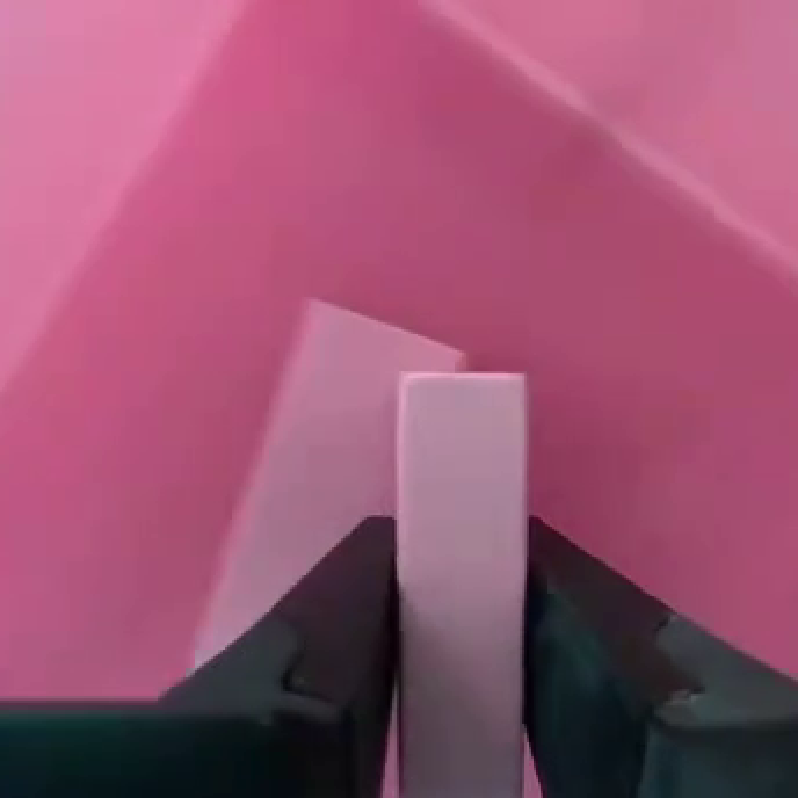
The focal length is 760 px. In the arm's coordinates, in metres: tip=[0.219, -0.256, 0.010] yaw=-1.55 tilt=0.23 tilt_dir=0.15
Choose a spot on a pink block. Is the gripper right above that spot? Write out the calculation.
Pink block: pixel (462, 534)
Spot straight below the gripper: (454, 555)
Error right in the image: about -0.001 m
Error up in the image: about 0.010 m
Image right, in the arm's axes = (cos(yaw), sin(yaw)) = (cos(-1.55), sin(-1.55)) = (0.021, -1.000)
Image up, in the arm's axes = (-sin(yaw), cos(yaw)) = (1.000, 0.021)
Move = error right * image right + error up * image up = -0.001 * (0.021, -1.000) + 0.010 * (1.000, 0.021) = (0.010, 0.001) m
Target = tip + move = (0.219, -0.256) + (0.010, 0.001) = (0.229, -0.255) m
Length of the move = sqrt(0.010^2 + 0.001^2) = 0.010 m
Lined up (within 0.02 m)? 0.010 < 0.02, so yes
